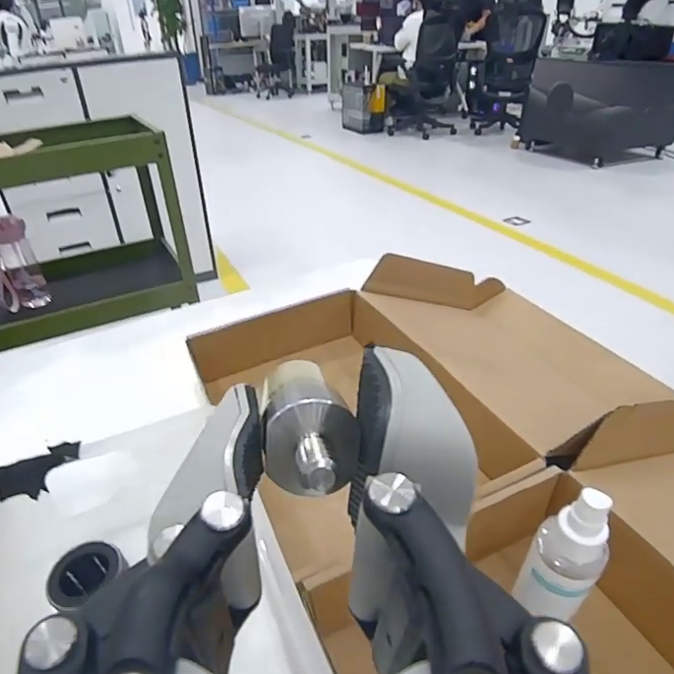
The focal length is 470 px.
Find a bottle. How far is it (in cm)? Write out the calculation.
Pixel: (565, 563)
Endpoints: (535, 537), (602, 571)
Apparent size = √((602 - 535)² + (571 - 537)²) = 75 px
Real size ≈ 4.0 cm
Depth = focal length · real size / apparent size = 470 · 4.0 / 75 = 25.1 cm
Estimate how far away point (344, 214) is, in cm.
269.0
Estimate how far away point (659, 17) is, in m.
2.917
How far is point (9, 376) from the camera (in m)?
0.614
